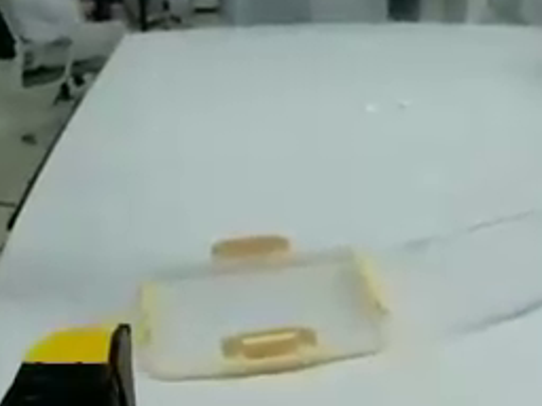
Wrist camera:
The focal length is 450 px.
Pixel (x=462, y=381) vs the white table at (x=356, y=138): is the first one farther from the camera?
No.
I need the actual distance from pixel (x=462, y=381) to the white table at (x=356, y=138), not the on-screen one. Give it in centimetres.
38.8 centimetres.
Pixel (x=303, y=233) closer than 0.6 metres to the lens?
Yes.
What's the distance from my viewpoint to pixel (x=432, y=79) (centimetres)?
79.7 centimetres.
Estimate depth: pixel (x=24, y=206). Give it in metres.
0.480 metres.
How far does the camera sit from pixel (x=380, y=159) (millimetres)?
545 millimetres.
